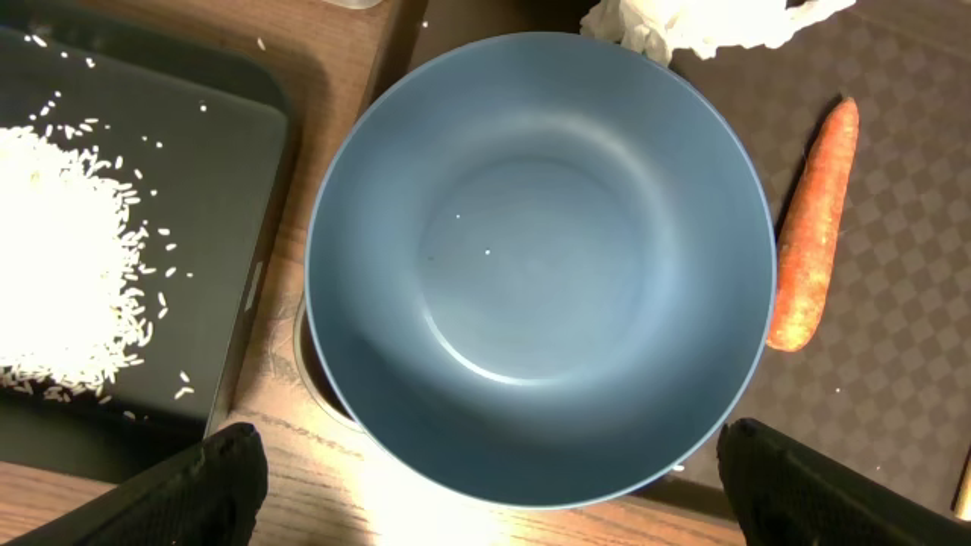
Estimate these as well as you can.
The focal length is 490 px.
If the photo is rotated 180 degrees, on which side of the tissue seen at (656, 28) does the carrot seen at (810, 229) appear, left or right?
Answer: Left
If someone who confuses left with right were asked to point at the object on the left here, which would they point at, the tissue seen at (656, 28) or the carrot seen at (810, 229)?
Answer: The carrot
